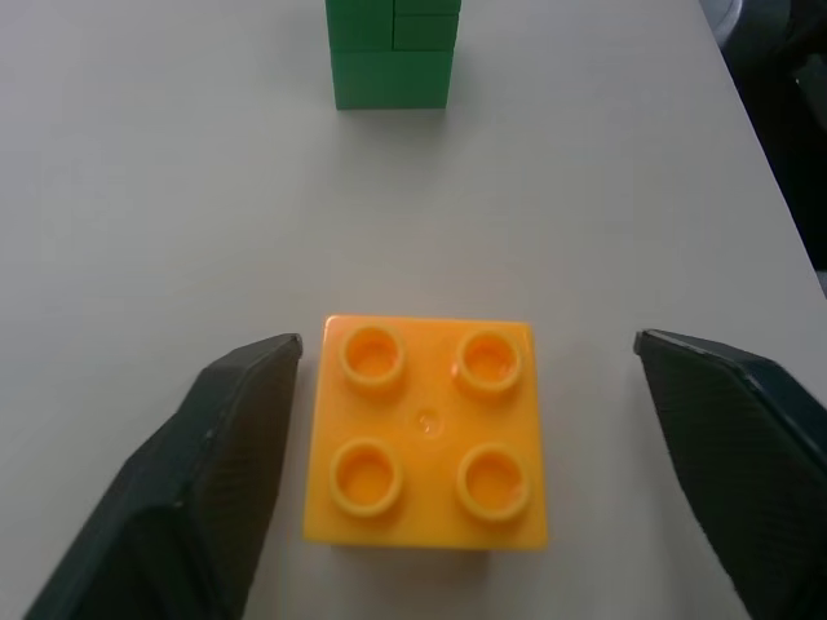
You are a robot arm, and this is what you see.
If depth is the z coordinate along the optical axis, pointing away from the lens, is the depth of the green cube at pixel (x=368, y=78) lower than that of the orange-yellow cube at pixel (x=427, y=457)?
no

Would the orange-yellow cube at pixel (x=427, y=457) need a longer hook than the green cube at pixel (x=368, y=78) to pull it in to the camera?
no

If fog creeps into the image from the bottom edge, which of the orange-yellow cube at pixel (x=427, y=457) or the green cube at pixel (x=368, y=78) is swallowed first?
the orange-yellow cube

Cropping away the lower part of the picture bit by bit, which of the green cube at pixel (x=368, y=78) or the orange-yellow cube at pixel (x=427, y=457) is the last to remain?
the green cube

